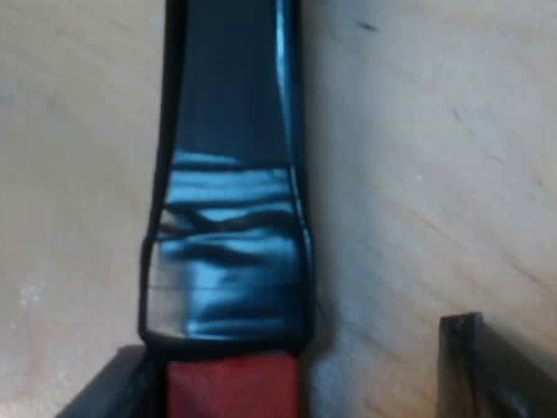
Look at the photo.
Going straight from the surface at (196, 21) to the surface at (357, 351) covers 6.0 centimetres.
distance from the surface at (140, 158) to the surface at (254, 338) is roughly 4.7 centimetres
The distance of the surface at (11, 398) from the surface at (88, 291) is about 2.2 centimetres.
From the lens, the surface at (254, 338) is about 10.8 centimetres away.
